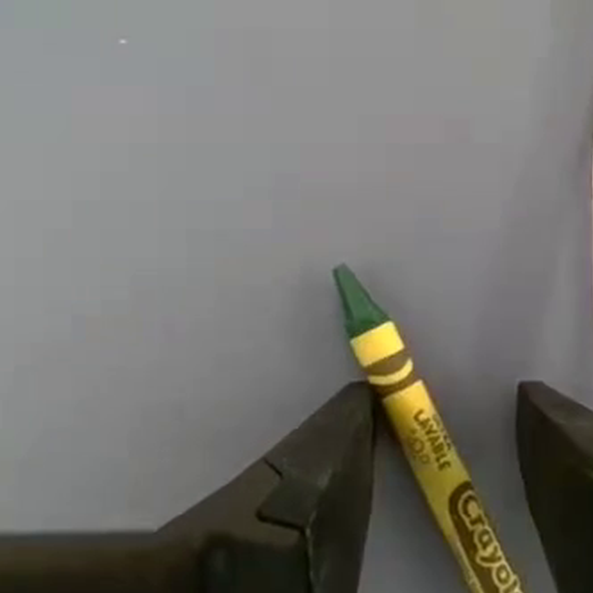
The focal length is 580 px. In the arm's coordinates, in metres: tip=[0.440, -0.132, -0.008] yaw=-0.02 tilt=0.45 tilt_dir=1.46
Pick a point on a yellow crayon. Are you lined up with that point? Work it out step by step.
Yellow crayon: at (375, 338)
Going straight down, the gripper lands at: (441, 418)
Offset right in the image ≈ -0.012 m
Offset up in the image ≈ 0.014 m
Image right, in the arm's axes = (cos(yaw), sin(yaw)) = (cos(-0.02), sin(-0.02)) = (1.000, -0.020)
Image up, in the arm's axes = (-sin(yaw), cos(yaw)) = (0.020, 1.000)
Move = offset right * image right + offset up * image up = -0.012 * (1.000, -0.020) + 0.014 * (0.020, 1.000) = (-0.012, 0.014) m
New position = tip + move = (0.440, -0.132) + (-0.012, 0.014) = (0.428, -0.118) m
Distance to move = sqrt((-0.012)^2 + 0.014^2) = 0.018 m
Lined up (within 0.02 m)? 0.018 < 0.02, so yes
